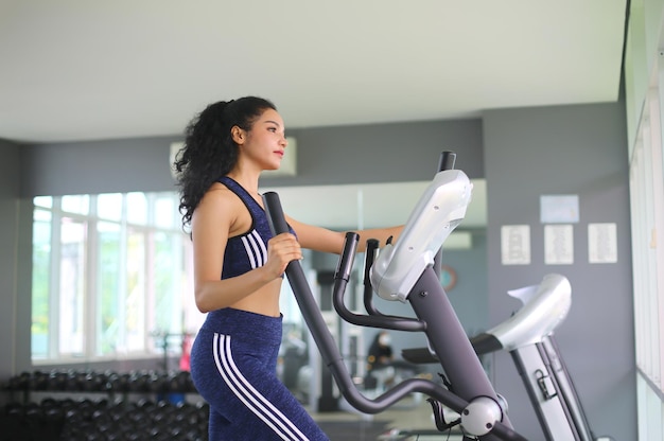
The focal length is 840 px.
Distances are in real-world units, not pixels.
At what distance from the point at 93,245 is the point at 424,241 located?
603 centimetres

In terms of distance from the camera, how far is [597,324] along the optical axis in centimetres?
552

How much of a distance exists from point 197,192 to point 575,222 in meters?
4.26

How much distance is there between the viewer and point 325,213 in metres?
6.29

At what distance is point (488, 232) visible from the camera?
18.7 ft

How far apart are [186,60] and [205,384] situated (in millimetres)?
3124

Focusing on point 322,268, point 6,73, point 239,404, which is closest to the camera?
point 239,404

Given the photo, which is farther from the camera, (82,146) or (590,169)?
(82,146)

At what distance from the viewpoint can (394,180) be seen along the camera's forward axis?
6.22 metres

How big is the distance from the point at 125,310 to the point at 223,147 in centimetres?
551

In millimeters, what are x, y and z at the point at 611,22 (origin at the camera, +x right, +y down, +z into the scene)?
(1337, -947, 4004)

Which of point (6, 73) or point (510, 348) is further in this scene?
point (6, 73)

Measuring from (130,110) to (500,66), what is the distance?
8.38 ft

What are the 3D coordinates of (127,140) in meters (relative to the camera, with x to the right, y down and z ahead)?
(-1.65, -0.65, 6.74)

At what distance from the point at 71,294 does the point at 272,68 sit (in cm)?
323

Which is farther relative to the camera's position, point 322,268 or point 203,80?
point 322,268

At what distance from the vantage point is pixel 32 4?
368 centimetres

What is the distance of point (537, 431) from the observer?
18.1 ft

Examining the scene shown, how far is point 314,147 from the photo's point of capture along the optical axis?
251 inches

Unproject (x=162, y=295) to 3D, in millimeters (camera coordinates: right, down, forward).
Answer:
(-1478, 653, 7309)

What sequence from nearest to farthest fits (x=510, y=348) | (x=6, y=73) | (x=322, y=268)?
(x=510, y=348) < (x=6, y=73) < (x=322, y=268)

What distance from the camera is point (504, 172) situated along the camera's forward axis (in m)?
5.74

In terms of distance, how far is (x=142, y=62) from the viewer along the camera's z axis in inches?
181
